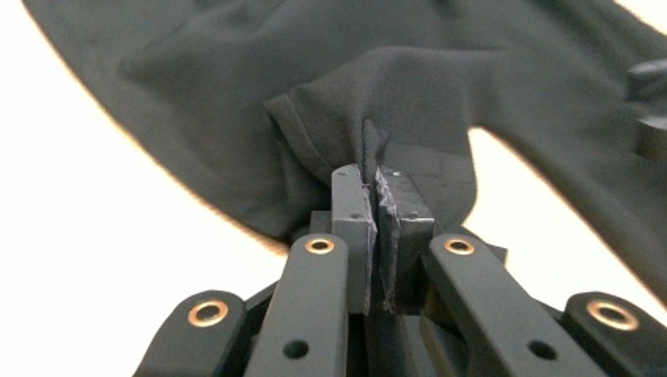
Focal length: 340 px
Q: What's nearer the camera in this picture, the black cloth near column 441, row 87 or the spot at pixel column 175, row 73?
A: The spot at pixel column 175, row 73.
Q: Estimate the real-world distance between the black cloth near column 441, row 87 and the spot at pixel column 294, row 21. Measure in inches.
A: 3.6 in.
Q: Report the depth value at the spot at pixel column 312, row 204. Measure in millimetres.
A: 153 mm.
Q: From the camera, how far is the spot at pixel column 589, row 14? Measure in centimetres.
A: 27.4 cm.
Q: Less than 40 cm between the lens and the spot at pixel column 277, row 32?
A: Yes.
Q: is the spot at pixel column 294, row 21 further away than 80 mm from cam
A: Yes.
